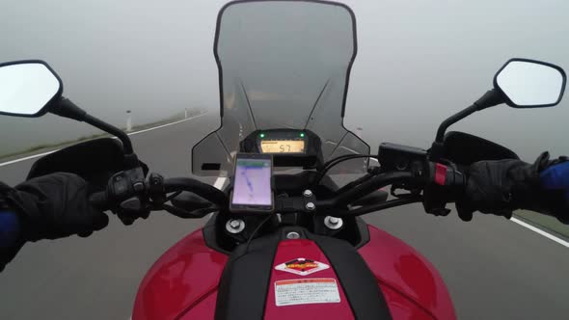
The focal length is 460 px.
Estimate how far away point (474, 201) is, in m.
0.90
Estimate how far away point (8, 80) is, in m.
0.88
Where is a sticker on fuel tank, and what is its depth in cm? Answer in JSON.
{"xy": [306, 291], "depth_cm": 67.4}
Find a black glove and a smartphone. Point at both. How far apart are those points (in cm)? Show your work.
Black glove: at (55, 207), depth ~ 82.5 cm
Smartphone: at (253, 183), depth ~ 89.7 cm
Gap across the image ~ 35.5 cm
Depth gap = 89.7 - 82.5 = 7.2 cm
Distance = sqrt(gap across the image**2 + depth gap**2) = sqrt(35.5**2 + 7.2**2) = 36.2 cm
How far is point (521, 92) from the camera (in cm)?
97.1
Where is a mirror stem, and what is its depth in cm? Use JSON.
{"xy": [92, 120], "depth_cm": 83.3}
